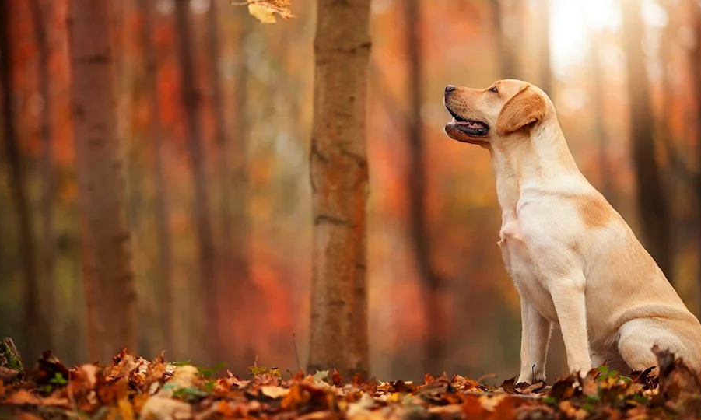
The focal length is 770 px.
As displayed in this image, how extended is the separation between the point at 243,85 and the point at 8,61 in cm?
832

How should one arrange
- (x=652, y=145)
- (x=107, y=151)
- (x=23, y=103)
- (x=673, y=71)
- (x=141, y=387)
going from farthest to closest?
1. (x=23, y=103)
2. (x=673, y=71)
3. (x=652, y=145)
4. (x=107, y=151)
5. (x=141, y=387)

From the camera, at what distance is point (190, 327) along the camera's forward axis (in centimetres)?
2584

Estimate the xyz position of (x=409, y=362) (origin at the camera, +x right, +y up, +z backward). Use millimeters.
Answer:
(2469, -6382, -32093)

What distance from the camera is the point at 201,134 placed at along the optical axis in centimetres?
2241

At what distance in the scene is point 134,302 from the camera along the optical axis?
8.55 metres

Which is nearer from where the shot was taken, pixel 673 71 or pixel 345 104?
pixel 345 104

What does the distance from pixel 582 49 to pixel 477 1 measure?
3483 millimetres

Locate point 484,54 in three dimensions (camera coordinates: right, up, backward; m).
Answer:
(4.51, 5.26, -25.89)

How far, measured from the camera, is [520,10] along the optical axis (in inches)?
731

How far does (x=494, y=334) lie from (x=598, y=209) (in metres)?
28.6

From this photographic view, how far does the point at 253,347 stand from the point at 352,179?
19.2 metres

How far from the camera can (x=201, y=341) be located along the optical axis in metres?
24.9

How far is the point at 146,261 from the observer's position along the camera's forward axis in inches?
1047

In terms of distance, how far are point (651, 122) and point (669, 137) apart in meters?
3.86

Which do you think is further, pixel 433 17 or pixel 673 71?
pixel 433 17

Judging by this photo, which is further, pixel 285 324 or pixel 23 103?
pixel 285 324

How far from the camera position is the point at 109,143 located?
8529 mm

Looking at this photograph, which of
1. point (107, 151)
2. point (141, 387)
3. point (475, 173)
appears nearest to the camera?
point (141, 387)

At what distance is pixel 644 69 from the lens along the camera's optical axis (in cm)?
1460

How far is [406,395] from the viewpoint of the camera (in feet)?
13.7

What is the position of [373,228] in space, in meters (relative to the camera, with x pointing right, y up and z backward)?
(0.88, -0.71, -29.81)

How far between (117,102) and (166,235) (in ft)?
44.1
